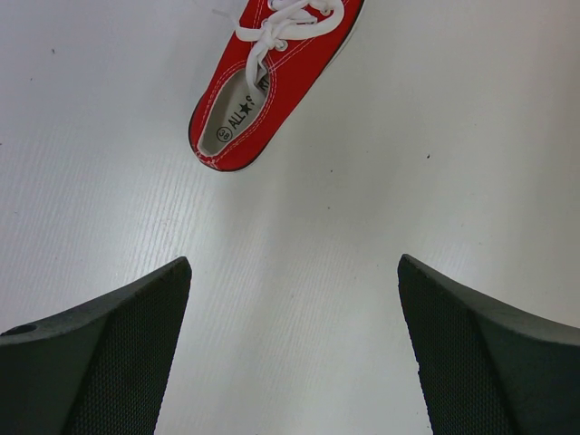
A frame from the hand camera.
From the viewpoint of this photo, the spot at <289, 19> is 26 cm away.
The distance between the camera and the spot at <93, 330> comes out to 8 cm.
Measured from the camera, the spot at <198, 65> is 30 cm away.
